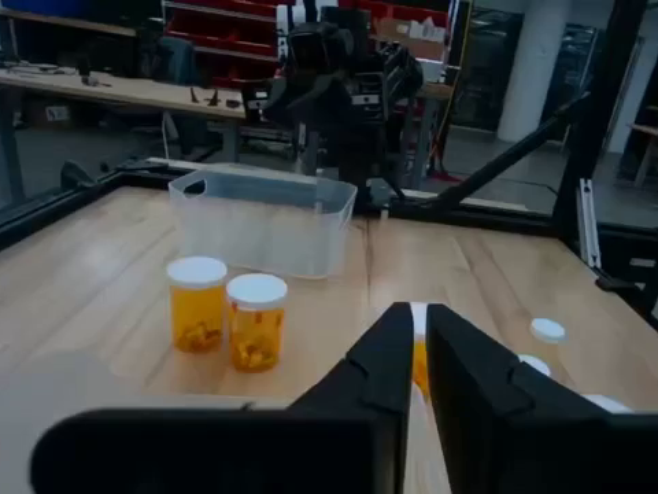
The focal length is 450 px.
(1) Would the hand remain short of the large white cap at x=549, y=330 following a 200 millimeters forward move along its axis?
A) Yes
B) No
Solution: A) Yes
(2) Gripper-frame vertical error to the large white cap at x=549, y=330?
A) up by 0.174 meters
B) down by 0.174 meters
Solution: B) down by 0.174 meters
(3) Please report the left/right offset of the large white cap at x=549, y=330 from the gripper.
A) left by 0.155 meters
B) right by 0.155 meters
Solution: B) right by 0.155 meters
